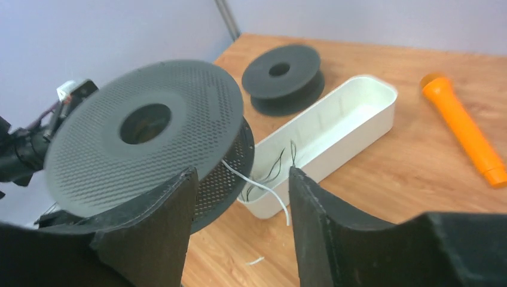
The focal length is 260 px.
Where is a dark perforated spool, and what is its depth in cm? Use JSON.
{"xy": [103, 170], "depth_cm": 22.1}
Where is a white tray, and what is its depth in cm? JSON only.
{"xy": [335, 128], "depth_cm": 53.8}
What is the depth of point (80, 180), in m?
0.217
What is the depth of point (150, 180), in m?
0.205
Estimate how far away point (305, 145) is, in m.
0.535
